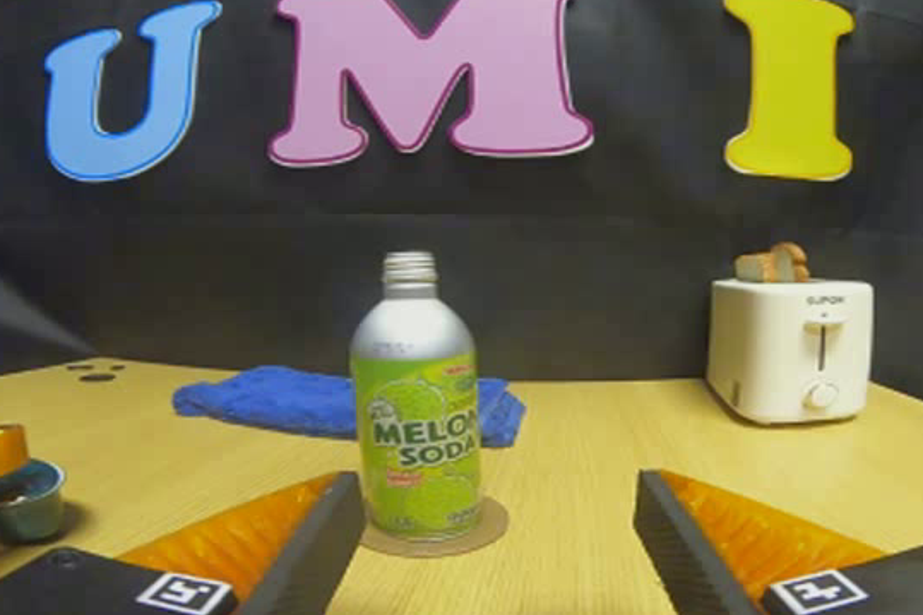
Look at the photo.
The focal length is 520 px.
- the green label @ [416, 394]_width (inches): 2.4
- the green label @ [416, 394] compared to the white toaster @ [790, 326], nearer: green label
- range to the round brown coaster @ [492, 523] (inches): 10.8
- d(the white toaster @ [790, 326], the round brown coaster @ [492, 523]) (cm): 29.8
